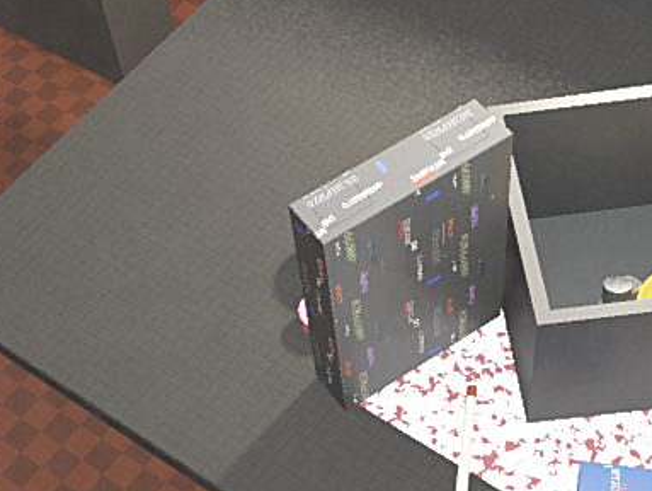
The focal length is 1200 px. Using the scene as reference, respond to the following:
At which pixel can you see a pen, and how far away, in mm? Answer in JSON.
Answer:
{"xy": [465, 447], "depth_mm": 1145}

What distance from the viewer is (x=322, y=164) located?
139.7cm

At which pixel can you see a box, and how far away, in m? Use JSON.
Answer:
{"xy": [406, 253], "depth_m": 1.060}

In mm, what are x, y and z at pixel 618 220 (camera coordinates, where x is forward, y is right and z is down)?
(1307, 312, -26)

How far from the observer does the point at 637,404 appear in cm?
115.7

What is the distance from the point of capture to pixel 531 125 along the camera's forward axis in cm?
120.3

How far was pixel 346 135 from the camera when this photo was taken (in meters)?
1.422

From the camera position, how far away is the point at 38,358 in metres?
1.261

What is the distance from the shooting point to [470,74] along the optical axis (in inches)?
57.71

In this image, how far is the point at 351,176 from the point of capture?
1.020m

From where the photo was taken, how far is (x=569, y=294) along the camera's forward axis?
1254 millimetres
